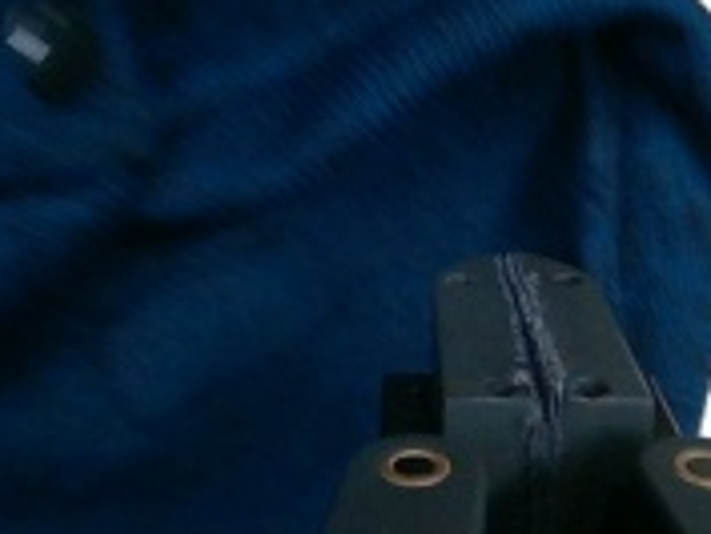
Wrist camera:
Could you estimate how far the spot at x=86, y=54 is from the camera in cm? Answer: Approximately 13.6 centimeters.
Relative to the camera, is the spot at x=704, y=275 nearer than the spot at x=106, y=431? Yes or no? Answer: No
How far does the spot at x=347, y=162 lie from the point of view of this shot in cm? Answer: The camera is 14.2 centimeters from the spot at x=347, y=162.
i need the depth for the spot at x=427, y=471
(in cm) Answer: Roughly 7.4 centimeters from the viewpoint.
